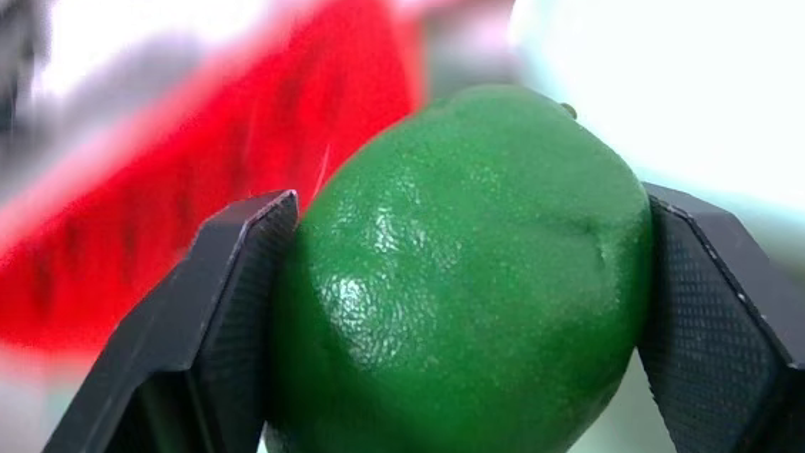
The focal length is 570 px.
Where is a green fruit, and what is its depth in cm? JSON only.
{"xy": [463, 287], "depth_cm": 6.7}
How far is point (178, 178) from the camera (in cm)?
16.1
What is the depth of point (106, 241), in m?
0.155
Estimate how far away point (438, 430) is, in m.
0.064
